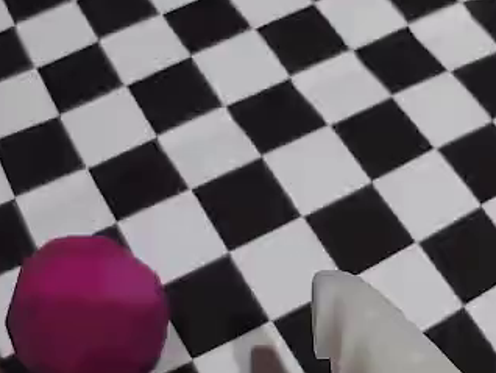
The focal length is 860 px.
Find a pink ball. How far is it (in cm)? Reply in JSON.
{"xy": [88, 317], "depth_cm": 16.4}
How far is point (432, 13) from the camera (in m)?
0.25
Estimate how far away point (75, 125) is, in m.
0.23
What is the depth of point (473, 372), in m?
0.18
